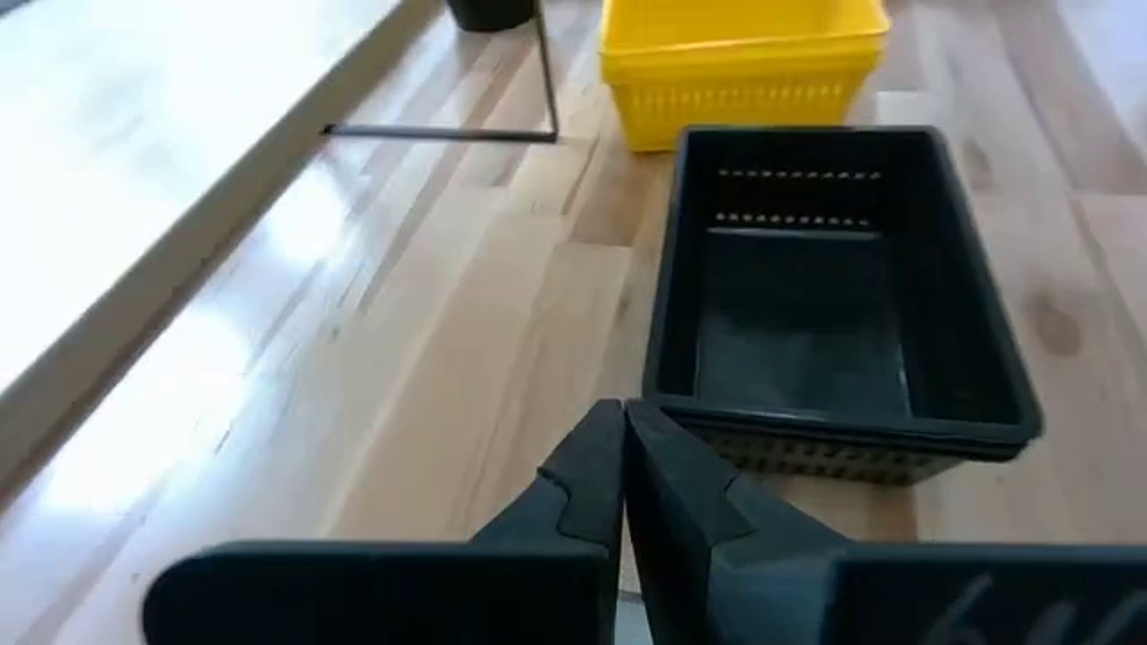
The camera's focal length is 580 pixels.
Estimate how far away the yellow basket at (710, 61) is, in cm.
31.8
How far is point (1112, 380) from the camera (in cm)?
23.9
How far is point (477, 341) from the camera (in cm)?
29.8
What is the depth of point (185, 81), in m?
0.19
